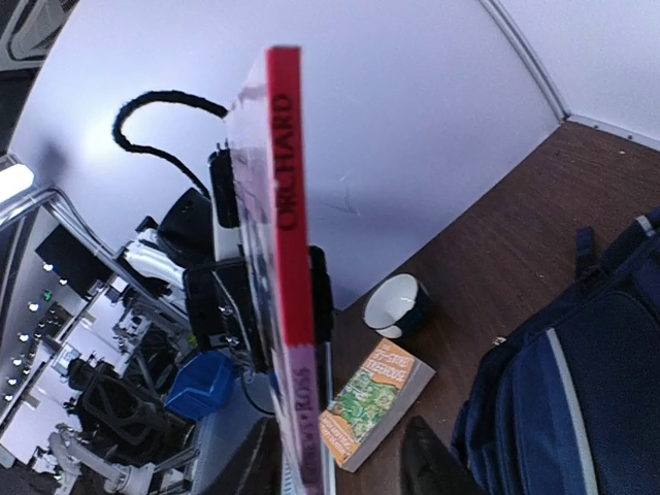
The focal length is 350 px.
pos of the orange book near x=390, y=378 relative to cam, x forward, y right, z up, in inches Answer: (19.5, 3.3, -7.9)
